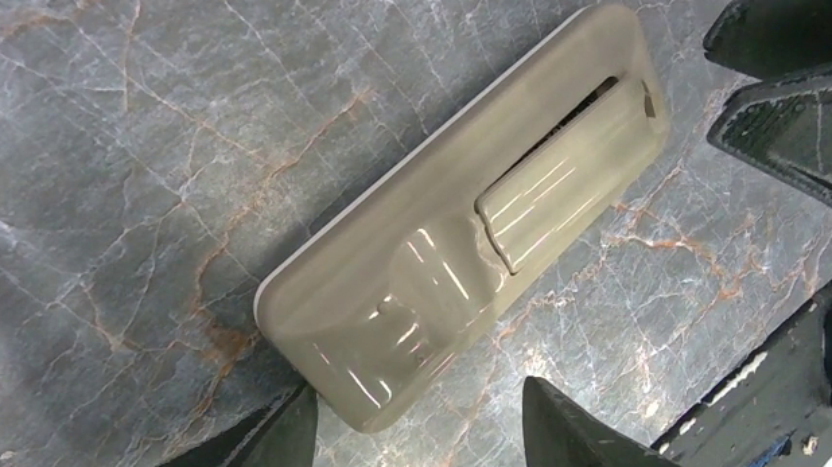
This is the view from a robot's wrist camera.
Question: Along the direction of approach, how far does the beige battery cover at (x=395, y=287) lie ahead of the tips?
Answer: Ignoring sideways offset, the beige battery cover at (x=395, y=287) is ahead of the fingertips along the tool axis by 0.010 m.

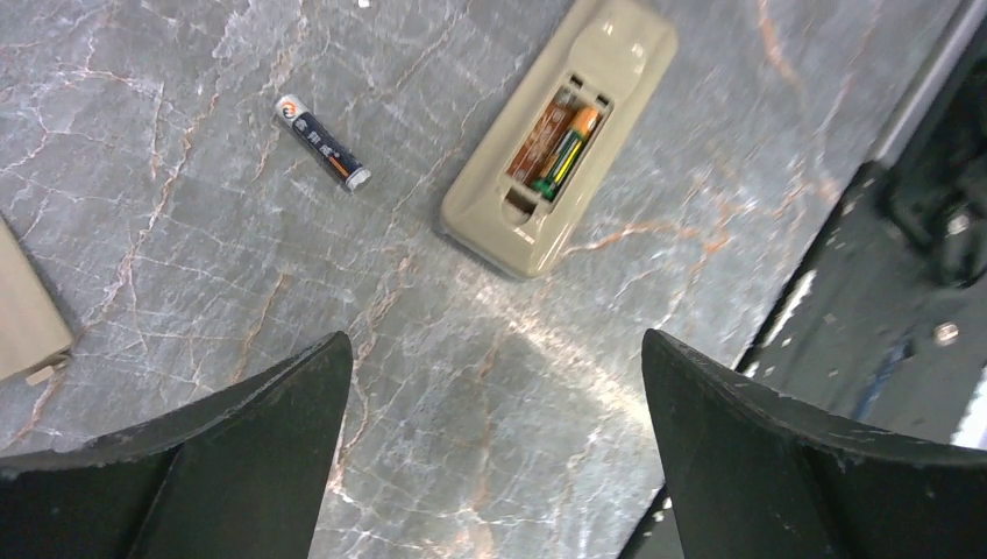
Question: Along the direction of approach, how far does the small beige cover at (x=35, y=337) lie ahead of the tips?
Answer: Ignoring sideways offset, the small beige cover at (x=35, y=337) is ahead of the fingertips along the tool axis by 0.007 m.

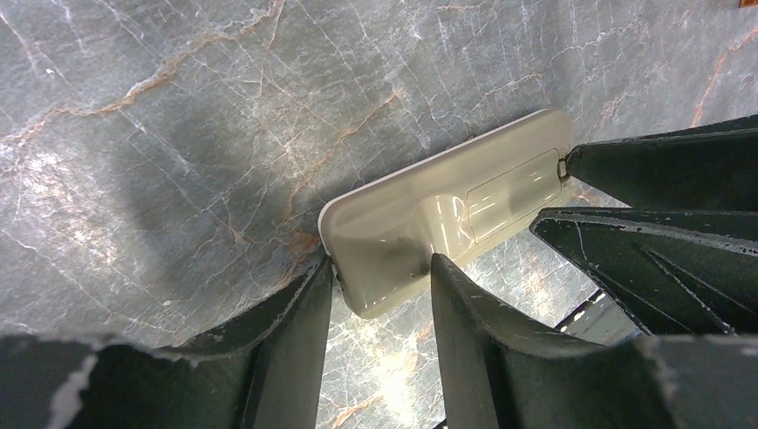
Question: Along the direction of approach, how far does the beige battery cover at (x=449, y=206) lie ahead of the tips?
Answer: Ignoring sideways offset, the beige battery cover at (x=449, y=206) is ahead of the fingertips along the tool axis by 0.018 m.

